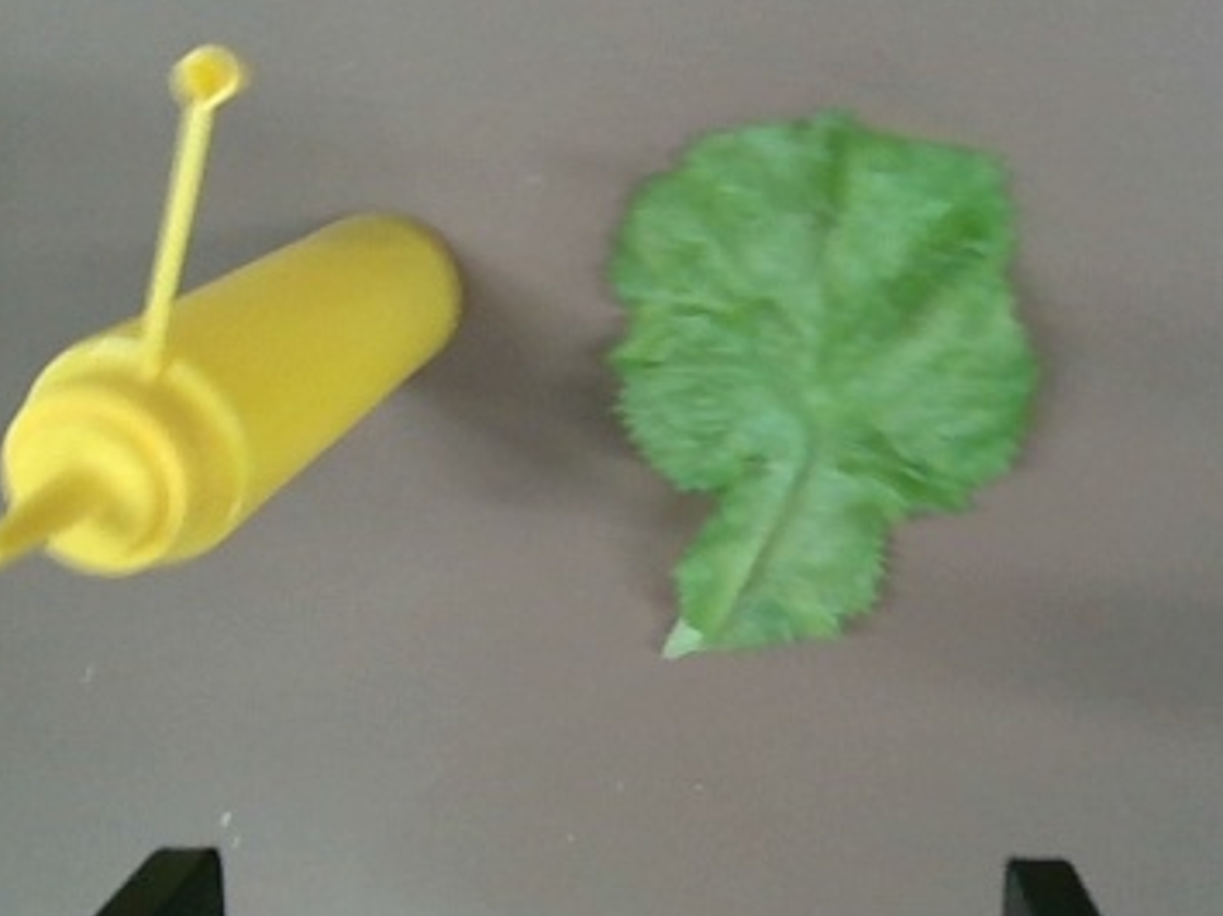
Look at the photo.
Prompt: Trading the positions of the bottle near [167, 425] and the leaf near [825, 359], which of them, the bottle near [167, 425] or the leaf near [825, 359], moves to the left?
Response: the leaf

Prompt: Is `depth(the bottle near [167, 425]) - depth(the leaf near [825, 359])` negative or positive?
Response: negative

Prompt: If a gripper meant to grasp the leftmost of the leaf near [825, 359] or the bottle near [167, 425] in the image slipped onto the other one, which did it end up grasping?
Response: the leaf

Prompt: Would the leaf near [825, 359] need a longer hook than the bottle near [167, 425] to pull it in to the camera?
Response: yes

